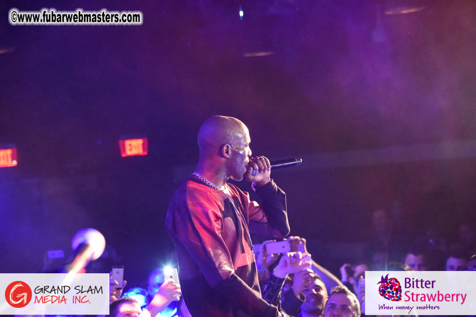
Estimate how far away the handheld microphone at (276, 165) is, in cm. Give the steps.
Opposite edges: (252, 171), (302, 159)
Physical size across the view ~ 19.6 cm
Size in the image = sqrt((302 - 252)**2 + (171 - 159)**2) = 51 px
Focal length ~ 1520 px
Distance from the camera = focal length * physical size / size in the image = 1520 * 19.6 / 51 = 584.2 cm
